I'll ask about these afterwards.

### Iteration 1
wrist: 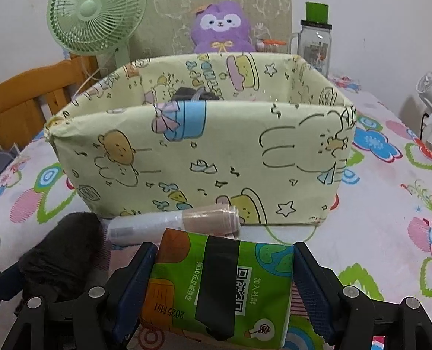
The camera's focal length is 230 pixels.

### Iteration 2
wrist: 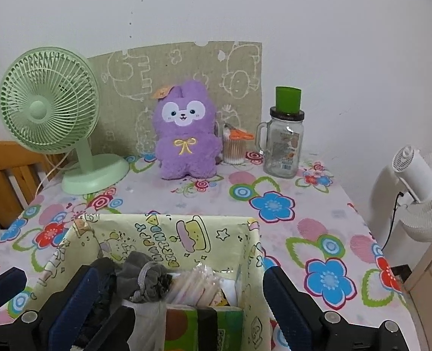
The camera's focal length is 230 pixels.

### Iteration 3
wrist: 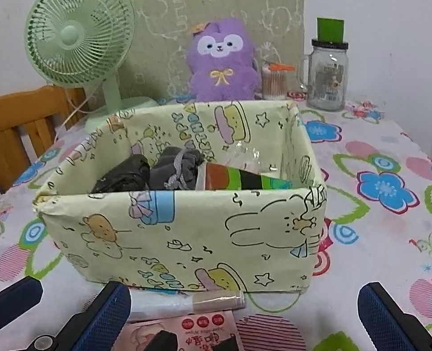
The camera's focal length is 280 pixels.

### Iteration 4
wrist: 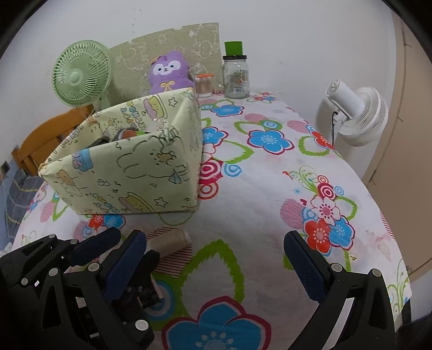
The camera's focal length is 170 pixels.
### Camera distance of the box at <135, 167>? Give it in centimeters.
The box at <135, 167> sits about 12.7cm away.

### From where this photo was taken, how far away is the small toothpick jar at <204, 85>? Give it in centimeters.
It's about 47.0cm away.

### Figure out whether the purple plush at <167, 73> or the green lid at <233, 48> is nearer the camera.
The green lid is the nearer one.

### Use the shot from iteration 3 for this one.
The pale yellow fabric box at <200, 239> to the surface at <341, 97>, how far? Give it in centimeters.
45.1cm

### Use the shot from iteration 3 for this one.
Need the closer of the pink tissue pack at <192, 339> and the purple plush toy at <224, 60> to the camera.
The pink tissue pack.

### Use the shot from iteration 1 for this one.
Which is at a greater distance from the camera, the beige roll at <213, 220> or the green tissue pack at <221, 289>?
The beige roll sits farther back.

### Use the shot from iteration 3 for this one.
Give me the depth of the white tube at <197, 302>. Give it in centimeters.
It's about 18.0cm away.

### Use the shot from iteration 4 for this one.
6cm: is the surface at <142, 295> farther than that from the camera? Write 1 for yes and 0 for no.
1

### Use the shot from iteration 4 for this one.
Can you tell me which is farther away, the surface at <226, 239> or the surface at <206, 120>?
The surface at <206, 120> is the more distant one.

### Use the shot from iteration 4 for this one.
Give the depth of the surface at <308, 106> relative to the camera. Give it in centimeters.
60.4cm from the camera.

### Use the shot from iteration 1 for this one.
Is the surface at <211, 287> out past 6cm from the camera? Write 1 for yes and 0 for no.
1

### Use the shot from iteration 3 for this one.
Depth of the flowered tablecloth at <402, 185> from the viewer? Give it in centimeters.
Somewhere near 28.6cm.

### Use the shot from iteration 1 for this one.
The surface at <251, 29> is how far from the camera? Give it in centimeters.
About 51.3cm.

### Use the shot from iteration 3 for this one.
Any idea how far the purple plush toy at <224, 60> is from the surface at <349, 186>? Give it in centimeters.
34.0cm or so.

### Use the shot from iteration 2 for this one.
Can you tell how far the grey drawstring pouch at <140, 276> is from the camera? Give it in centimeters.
About 20.0cm from the camera.

